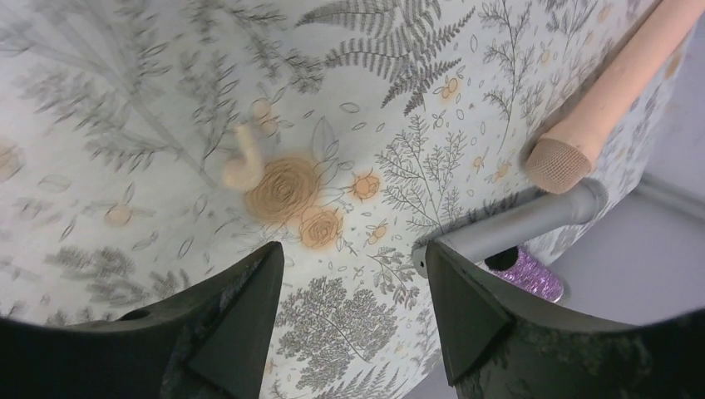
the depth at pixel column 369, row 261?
10.6in
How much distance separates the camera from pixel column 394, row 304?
12.7in
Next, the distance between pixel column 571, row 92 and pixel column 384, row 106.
8.1in
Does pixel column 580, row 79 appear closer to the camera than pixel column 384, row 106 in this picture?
nope
